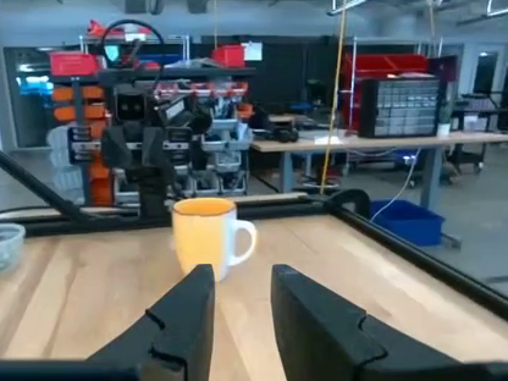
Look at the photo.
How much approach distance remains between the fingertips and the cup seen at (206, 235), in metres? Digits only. 0.364
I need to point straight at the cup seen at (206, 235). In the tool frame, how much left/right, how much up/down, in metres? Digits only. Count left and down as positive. [0.006, 0.147]
